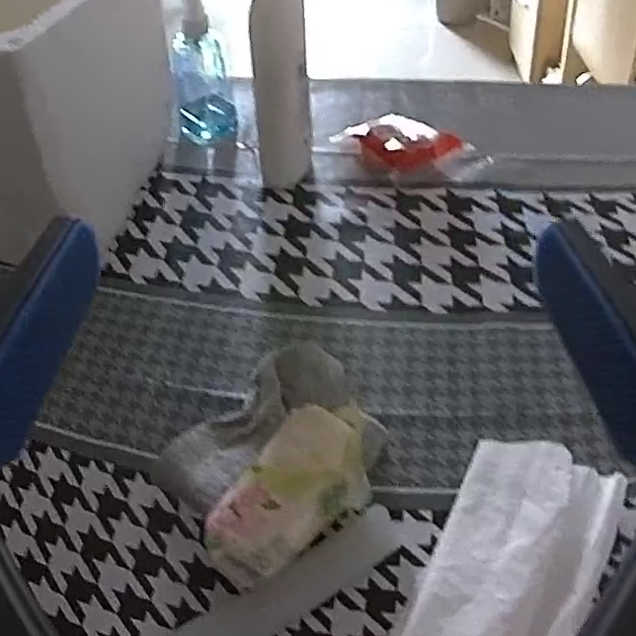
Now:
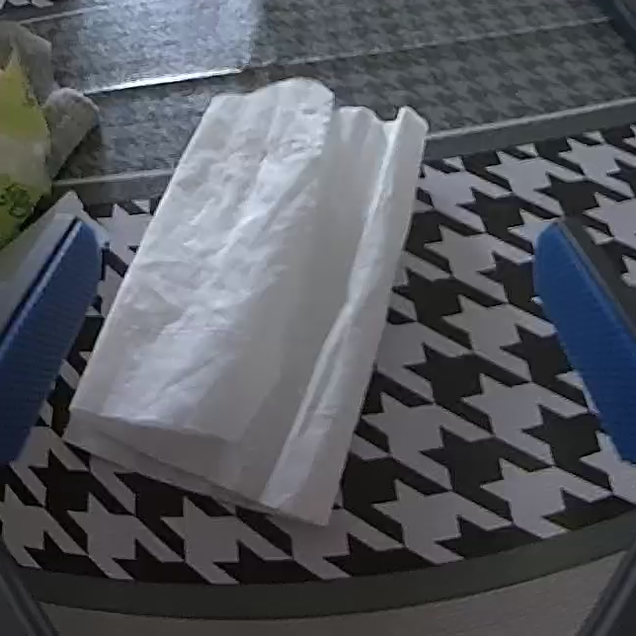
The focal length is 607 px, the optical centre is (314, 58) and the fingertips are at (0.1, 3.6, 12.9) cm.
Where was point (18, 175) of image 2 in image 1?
[355, 502]
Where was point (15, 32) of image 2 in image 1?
[315, 352]
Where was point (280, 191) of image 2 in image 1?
[540, 526]
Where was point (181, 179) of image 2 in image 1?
[463, 505]
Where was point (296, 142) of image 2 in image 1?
[550, 493]
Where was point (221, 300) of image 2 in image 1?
[501, 594]
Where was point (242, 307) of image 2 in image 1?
[517, 600]
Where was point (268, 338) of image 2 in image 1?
[528, 615]
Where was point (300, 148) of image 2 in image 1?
[554, 498]
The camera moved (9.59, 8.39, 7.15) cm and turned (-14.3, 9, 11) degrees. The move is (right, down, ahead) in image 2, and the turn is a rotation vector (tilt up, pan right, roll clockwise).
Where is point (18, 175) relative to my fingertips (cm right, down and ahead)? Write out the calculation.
Same point in image 1: (355, 502)
Lens distortion: too large to triangulate
Depth ≈ 15.7 cm
Right of the camera ≈ -8.5 cm
Down from the camera ≈ 3.4 cm
From the fingertips = (right, down, depth) - fingertips = (-8.5, 3.4, 15.7) - (0.1, 3.6, 12.9) = (-8.6, -0.2, 2.8) cm
Between the fingers? no
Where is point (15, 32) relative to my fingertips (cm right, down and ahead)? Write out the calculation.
Same point in image 1: (315, 352)
Lens distortion: too large to triangulate
Depth ≈ 21.6 cm
Right of the camera ≈ -11.7 cm
Down from the camera ≈ -1.0 cm
From the fingertips = (right, down, depth) - fingertips = (-11.7, -1.0, 21.6) - (0.1, 3.6, 12.9) = (-11.8, -4.6, 8.7) cm
Between the fingers? no
